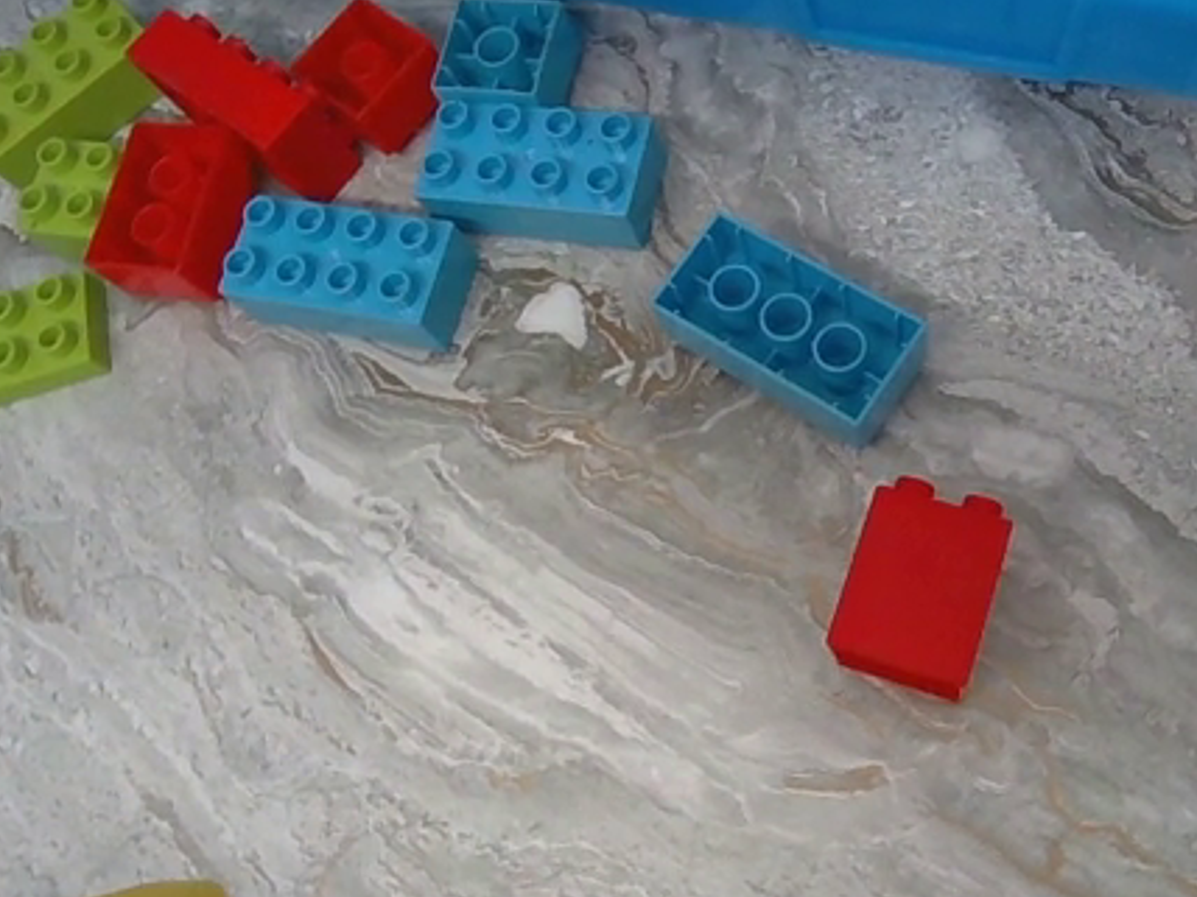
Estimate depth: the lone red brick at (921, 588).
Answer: 23.9 centimetres.
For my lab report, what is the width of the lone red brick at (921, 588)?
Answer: 3.1 centimetres.
